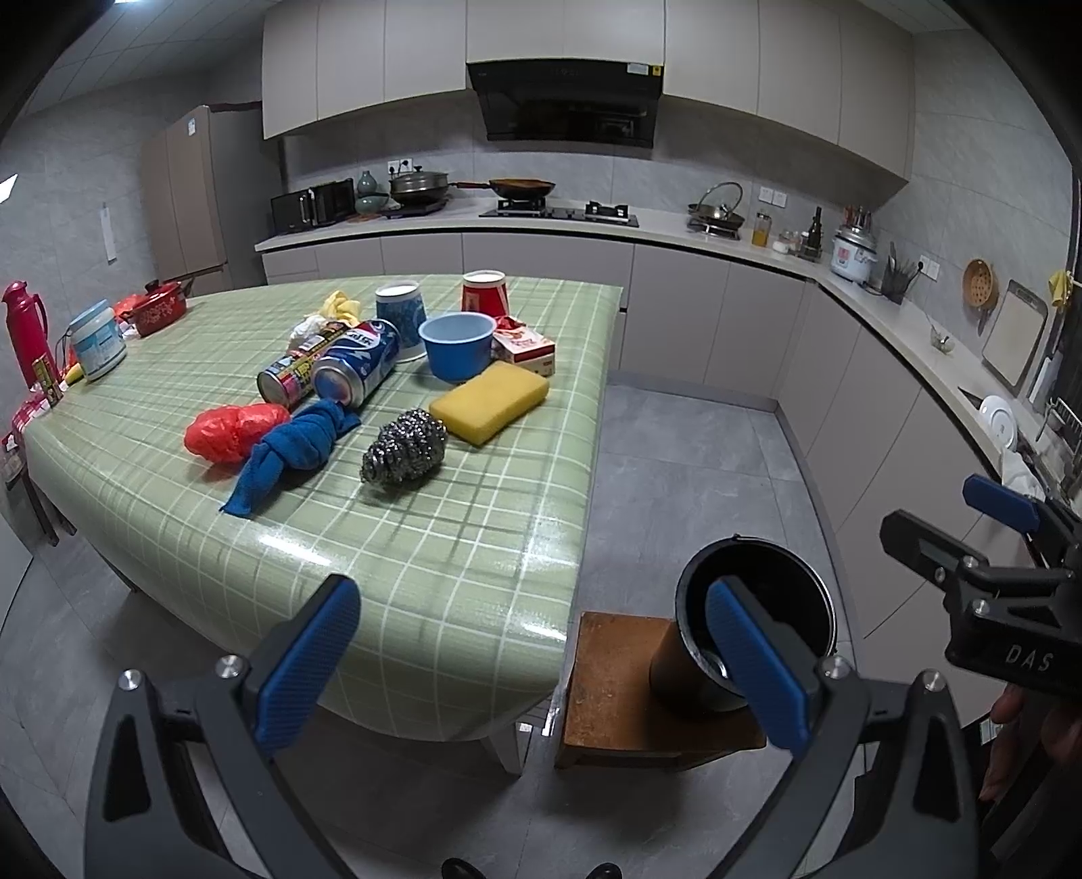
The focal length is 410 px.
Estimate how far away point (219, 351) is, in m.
0.530
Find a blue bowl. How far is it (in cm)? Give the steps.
Pixel: (458, 345)
Edge pixels: (427, 356), (493, 337)
Apparent size = √((493 - 427)² + (356 - 337)²) = 69 px
True size ≈ 7.1 cm
Depth = focal length × true size / apparent size = 410 × 7.1 / 69 = 42.2 cm
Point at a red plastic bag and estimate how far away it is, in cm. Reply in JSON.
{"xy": [234, 431], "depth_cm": 30.2}
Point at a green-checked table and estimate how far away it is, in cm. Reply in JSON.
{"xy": [420, 541], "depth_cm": 27.0}
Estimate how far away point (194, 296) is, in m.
1.810
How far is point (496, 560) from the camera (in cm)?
26.0
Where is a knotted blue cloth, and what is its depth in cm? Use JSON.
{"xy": [298, 446], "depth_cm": 29.4}
